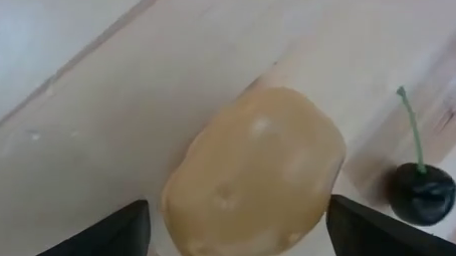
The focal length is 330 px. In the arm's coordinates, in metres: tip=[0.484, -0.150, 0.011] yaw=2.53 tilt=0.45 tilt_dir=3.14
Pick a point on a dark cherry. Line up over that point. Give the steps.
Dark cherry: pixel (421, 192)
Where the gripper would land: (237, 212)
Offset right in the picture ≈ 0.075 m
Offset up in the picture ≈ 0.003 m
Picture right, in the arm's axes = (cos(yaw), sin(yaw)) = (cos(2.53), sin(2.53)) = (-0.819, 0.574)
Picture up, in the arm's axes = (-sin(yaw), cos(yaw)) = (-0.574, -0.819)
Move = offset right × picture right + offset up × picture up = 0.075 × (-0.819, 0.574) + 0.003 × (-0.574, -0.819) = (-0.063, 0.041) m
New position = tip + move = (0.484, -0.150) + (-0.063, 0.041) = (0.421, -0.109) m
Distance to move = √((-0.063)² + 0.041²) = 0.075 m
Lined up before moving (within 0.02 m)? 0.075 ≥ 0.02, so no
